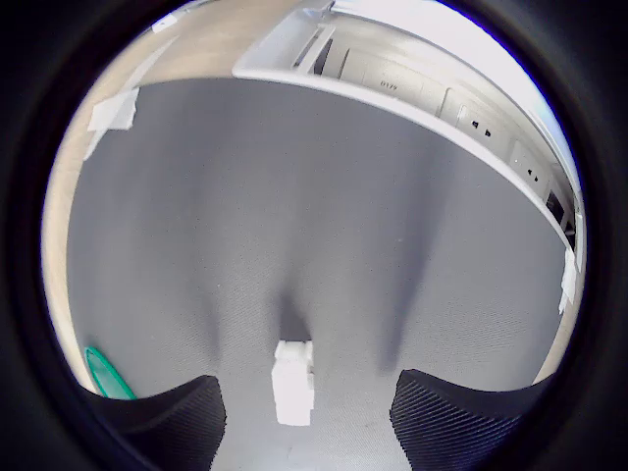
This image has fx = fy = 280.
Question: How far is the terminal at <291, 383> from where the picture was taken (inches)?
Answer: 2.7 inches

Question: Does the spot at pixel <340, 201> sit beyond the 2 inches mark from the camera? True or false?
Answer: True

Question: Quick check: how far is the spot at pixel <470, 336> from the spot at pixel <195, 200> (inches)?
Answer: 4.8 inches

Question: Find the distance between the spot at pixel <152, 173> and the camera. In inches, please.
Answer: 3.7 inches

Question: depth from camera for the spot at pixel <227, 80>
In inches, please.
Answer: 3.7 inches

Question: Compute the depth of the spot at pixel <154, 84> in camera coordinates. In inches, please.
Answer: 3.7 inches

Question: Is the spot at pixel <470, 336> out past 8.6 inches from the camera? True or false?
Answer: False

